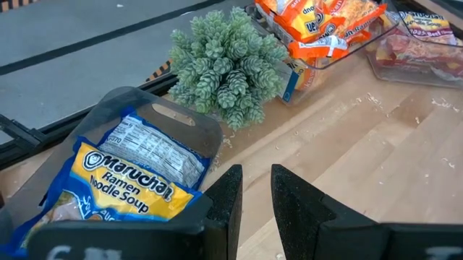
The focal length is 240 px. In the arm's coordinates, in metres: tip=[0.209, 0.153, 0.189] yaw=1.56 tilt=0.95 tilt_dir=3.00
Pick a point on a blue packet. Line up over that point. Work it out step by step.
Blue packet: at (130, 180)
Spot straight below the gripper: (212, 242)
Error right in the image ~ -0.089 m
Error up in the image ~ 0.041 m
Image right, in the arm's axes = (cos(yaw), sin(yaw)) = (cos(1.56), sin(1.56)) = (0.011, 1.000)
Image up, in the arm's axes = (-sin(yaw), cos(yaw)) = (-1.000, 0.011)
Move = error right * image right + error up * image up = -0.089 * (0.011, 1.000) + 0.041 * (-1.000, 0.011) = (-0.042, -0.089) m
Goal = tip + move = (0.209, 0.153) + (-0.042, -0.089) = (0.167, 0.064) m
Length of the move = sqrt((-0.042)**2 + (-0.089)**2) = 0.098 m
Lined up to begin with (within 0.02 m)? 0.098 >= 0.02, so no
